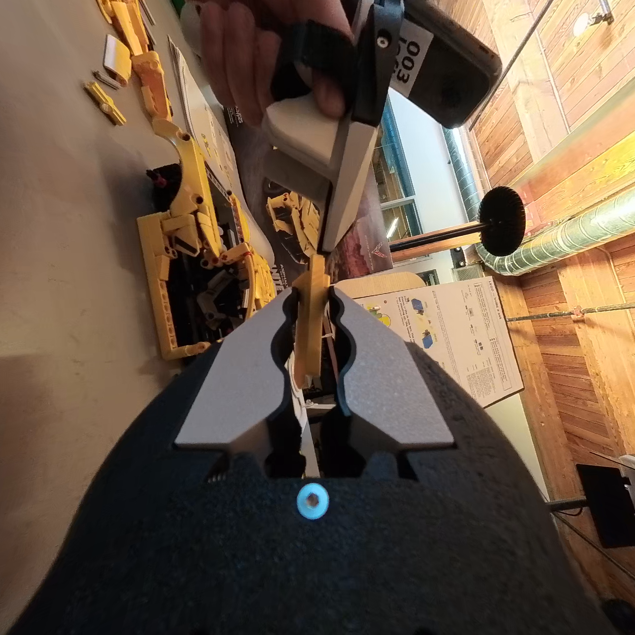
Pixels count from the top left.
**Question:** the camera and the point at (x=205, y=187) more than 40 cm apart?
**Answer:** no

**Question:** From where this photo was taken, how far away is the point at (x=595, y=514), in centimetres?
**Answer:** That's 58.8 cm.

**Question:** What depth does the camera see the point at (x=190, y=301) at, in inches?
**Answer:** Estimated at 8.2 in.

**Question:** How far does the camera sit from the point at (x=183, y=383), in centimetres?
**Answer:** 7.9 cm or so.

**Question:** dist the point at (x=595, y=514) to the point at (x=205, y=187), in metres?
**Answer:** About 0.959 m.

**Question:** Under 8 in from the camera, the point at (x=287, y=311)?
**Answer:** yes

